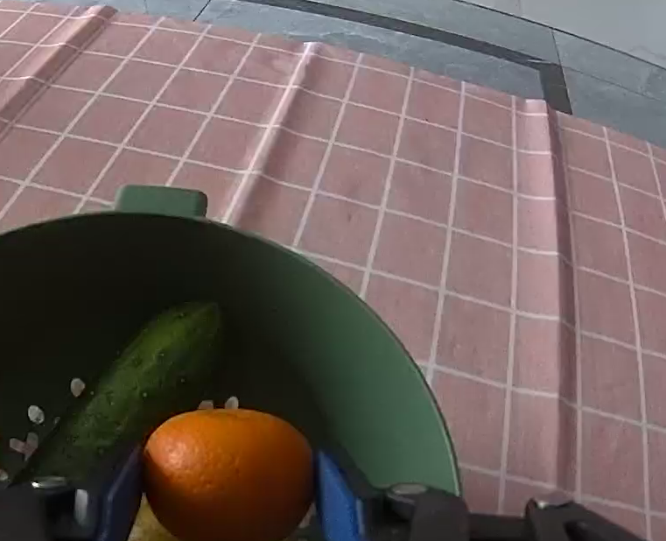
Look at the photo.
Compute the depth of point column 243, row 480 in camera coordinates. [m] 0.129 meters
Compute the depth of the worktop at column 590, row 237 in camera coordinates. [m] 0.369 meters
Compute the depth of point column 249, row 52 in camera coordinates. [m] 0.446 meters
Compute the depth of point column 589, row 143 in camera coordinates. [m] 0.438 meters
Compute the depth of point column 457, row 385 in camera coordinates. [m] 0.286 meters
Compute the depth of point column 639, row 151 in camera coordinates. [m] 0.445 meters
